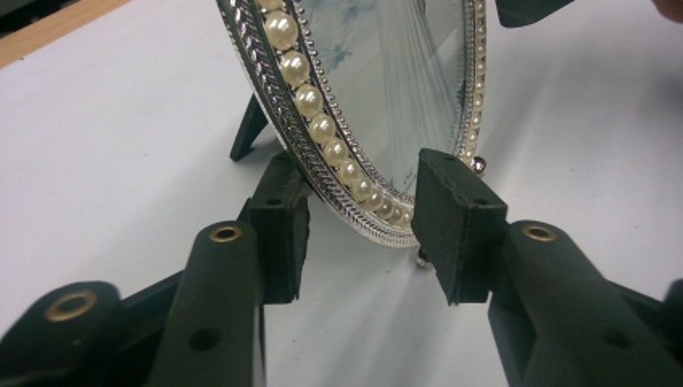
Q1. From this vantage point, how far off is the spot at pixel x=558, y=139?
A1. About 19.7 cm.

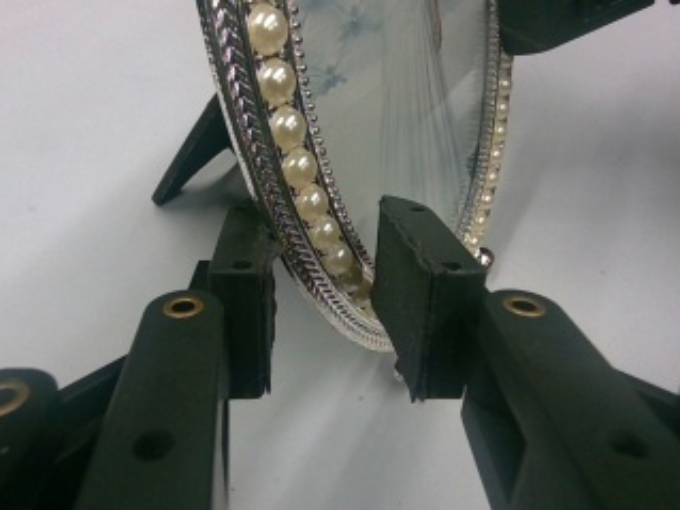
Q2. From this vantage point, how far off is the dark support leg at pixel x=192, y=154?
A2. About 17.6 cm.

